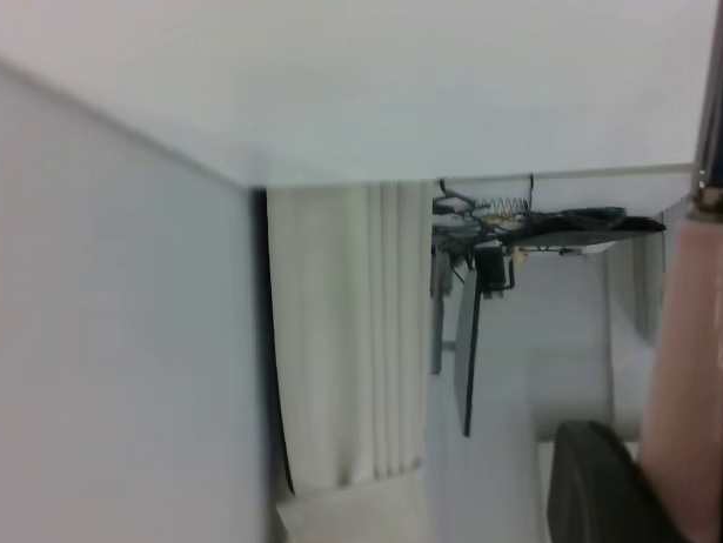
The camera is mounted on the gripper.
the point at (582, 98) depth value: 45.1 cm
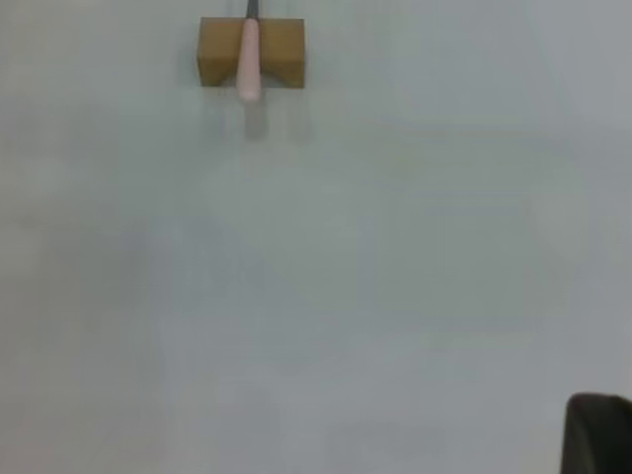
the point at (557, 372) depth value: 48.9 cm
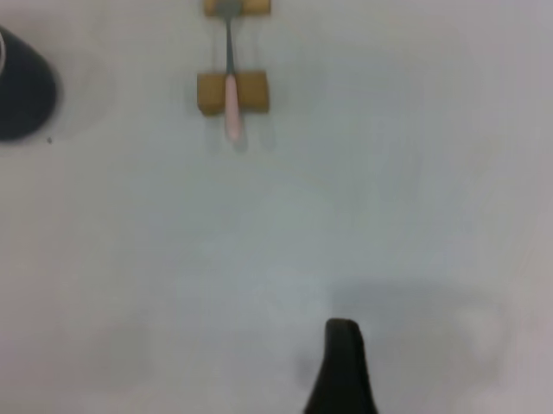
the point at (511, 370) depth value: 42.7 cm
